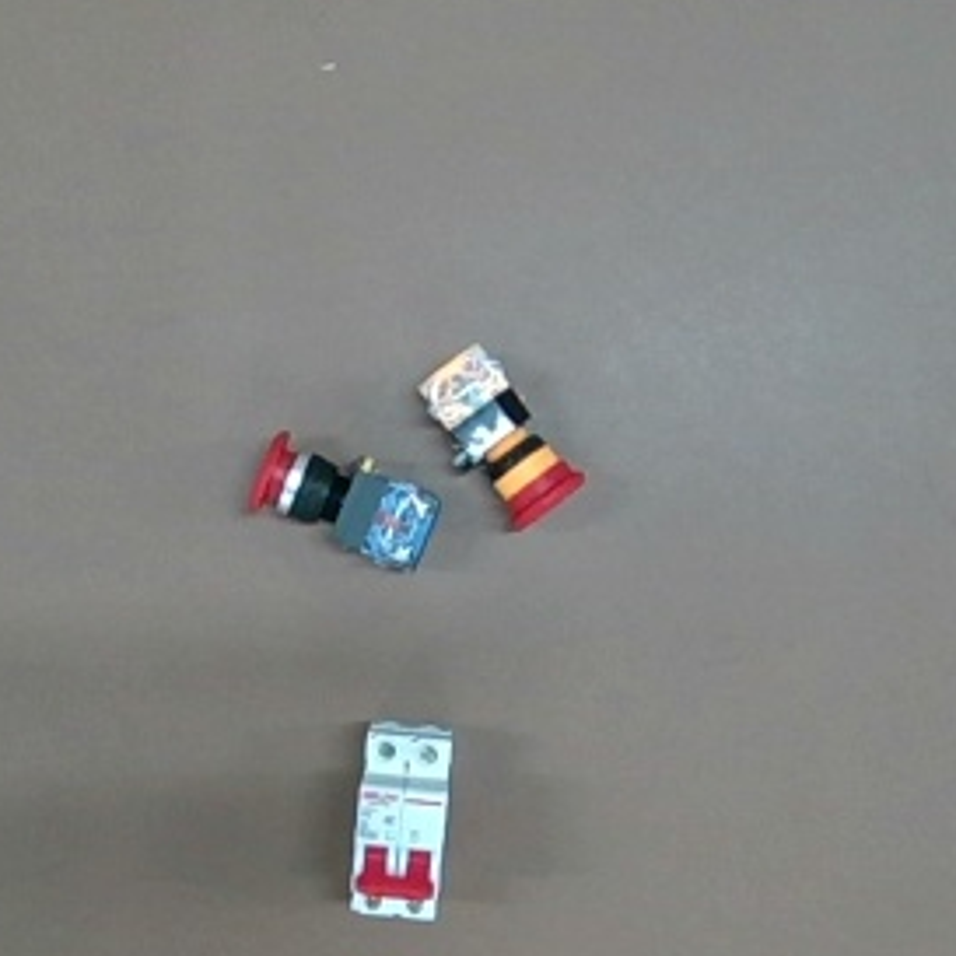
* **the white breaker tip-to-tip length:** 0.077 m
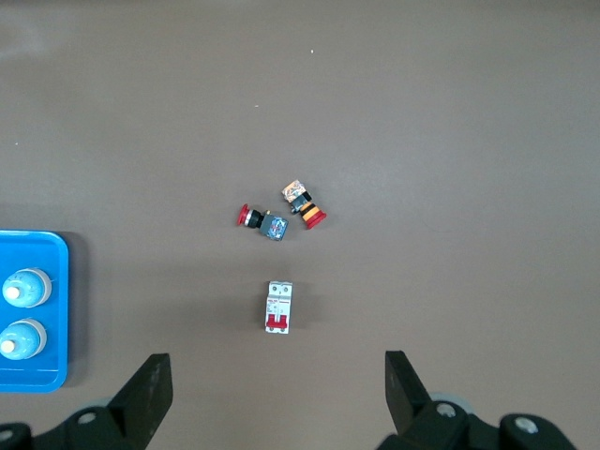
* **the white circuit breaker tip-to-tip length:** 0.076 m
